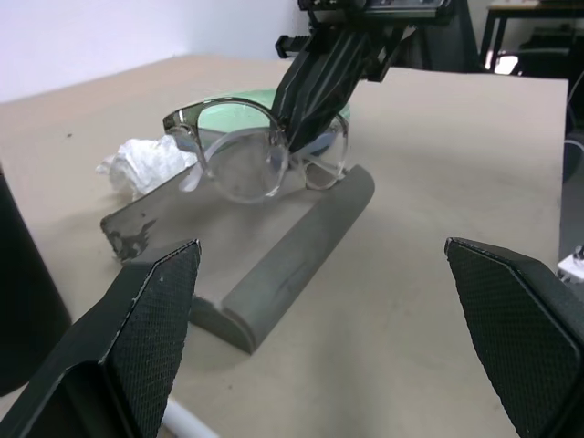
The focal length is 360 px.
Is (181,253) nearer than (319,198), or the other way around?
(181,253)

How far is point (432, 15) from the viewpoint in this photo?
0.178 meters

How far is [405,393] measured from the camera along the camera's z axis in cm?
15.5

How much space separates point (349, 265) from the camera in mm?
224

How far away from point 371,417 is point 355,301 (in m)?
0.064

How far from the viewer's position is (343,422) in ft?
0.480

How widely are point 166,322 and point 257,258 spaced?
12.9cm

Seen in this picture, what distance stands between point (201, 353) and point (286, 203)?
11.1 cm

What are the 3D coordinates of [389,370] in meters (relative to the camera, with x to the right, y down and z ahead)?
(0.045, 0.069, 0.165)

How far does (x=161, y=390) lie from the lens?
0.071m

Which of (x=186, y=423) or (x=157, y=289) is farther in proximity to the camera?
(x=186, y=423)

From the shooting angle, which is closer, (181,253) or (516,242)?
(181,253)

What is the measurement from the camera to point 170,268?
7.9cm

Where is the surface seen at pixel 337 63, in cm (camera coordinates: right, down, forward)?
(2.4, -8.7, 19.5)

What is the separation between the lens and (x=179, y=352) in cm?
8.2

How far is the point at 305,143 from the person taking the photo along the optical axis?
20.2 cm

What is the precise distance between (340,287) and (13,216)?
165 millimetres

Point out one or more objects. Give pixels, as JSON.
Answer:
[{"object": "bench", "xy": [437, 165]}]
